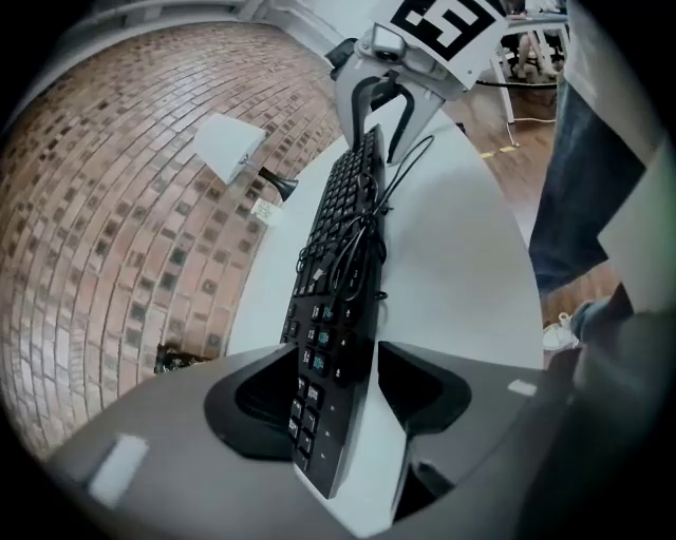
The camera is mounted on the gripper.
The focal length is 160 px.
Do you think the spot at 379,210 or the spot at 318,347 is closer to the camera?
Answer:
spot at 318,347
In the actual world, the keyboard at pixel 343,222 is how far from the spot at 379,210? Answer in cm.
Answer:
3.8
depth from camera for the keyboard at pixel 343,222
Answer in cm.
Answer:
14.5
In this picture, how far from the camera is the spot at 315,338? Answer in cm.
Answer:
11.7
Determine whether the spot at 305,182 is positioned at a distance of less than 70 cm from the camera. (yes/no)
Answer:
yes
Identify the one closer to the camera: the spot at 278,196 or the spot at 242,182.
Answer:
spot at 242,182
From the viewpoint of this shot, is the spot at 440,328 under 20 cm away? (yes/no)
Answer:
yes
